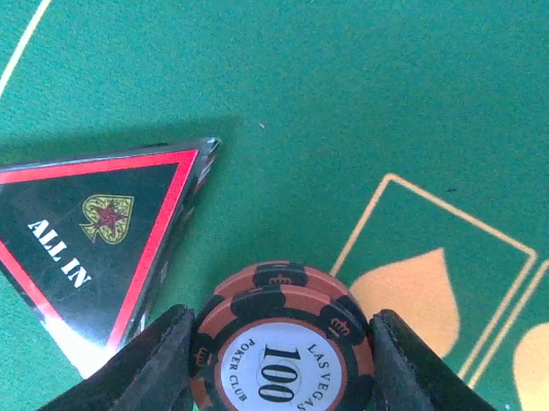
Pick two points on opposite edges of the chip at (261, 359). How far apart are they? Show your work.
True span ≈ 3.0 cm
Opposite edges: (190, 359), (371, 359)
Apparent span = 371 − 190 = 181 px
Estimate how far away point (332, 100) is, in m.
0.097
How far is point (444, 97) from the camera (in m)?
0.096
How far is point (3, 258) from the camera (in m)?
0.093
